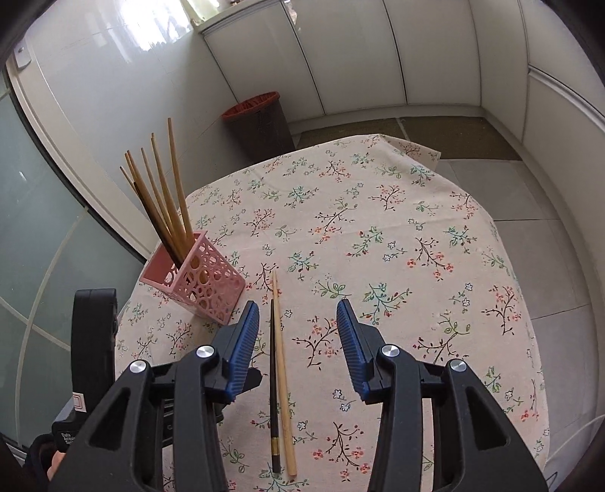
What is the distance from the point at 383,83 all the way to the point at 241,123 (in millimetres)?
643

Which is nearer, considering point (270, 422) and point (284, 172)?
point (270, 422)

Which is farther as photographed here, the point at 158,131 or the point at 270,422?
the point at 158,131

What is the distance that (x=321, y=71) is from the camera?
0.796m

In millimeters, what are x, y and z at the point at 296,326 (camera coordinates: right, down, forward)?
(-2, 81, 242)

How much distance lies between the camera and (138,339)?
30.7cm

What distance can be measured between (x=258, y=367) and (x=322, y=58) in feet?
3.566

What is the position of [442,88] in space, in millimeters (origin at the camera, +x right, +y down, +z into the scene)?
(651, -734, 708)

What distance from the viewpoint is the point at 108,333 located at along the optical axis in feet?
0.327

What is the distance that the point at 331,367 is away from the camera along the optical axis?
202 mm

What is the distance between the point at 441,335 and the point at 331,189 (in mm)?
259

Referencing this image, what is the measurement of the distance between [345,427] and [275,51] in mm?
1183

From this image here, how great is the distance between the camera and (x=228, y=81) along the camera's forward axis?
876 millimetres

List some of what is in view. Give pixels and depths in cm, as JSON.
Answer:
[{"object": "brown bin", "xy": [261, 117], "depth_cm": 78.5}, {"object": "dark chopstick", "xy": [272, 378], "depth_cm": 21.3}, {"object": "holder", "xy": [204, 280], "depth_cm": 23.9}, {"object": "pale chopstick", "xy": [281, 359], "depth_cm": 22.3}]

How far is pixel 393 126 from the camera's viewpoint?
89.5 cm

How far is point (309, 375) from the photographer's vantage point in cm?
20.4

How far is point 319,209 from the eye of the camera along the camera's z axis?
0.339 metres
